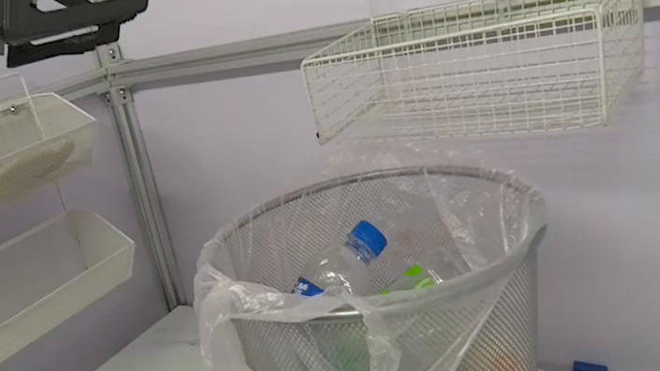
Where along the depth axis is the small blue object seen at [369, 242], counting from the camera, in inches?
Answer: 20.8
